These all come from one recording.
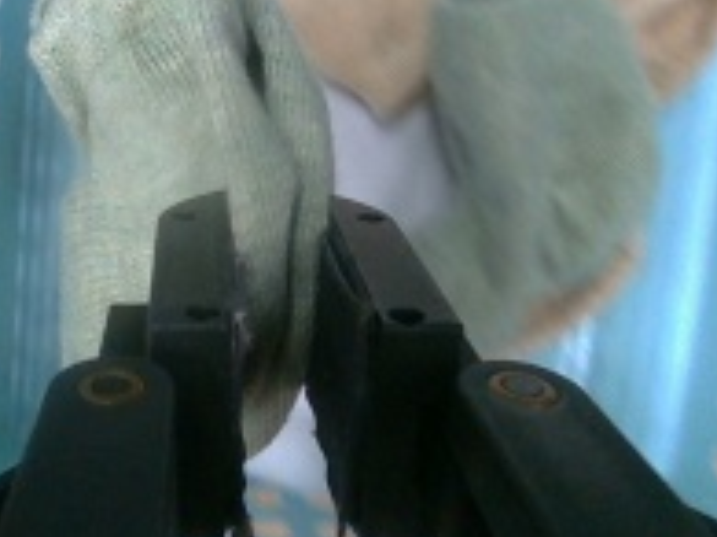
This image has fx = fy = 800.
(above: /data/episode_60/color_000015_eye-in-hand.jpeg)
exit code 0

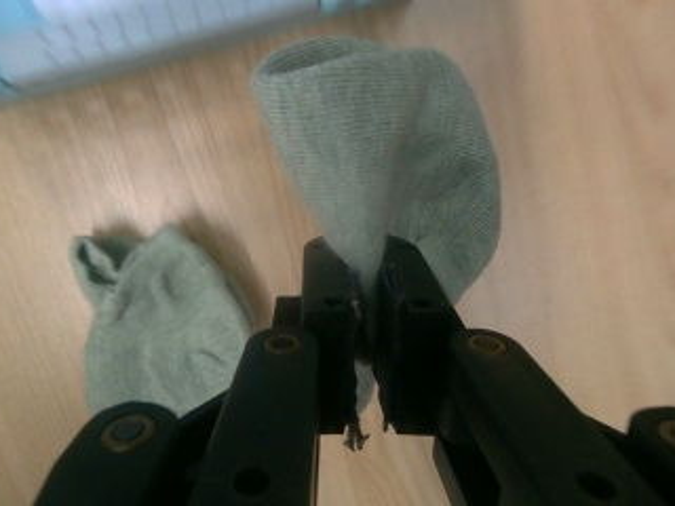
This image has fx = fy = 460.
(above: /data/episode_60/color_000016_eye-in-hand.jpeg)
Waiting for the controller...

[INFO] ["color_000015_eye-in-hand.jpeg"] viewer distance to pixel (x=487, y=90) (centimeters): 16
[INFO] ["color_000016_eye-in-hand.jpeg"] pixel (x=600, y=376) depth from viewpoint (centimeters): 23
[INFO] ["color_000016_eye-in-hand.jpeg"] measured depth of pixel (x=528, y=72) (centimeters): 20
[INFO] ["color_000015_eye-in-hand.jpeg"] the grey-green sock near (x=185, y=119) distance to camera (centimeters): 11
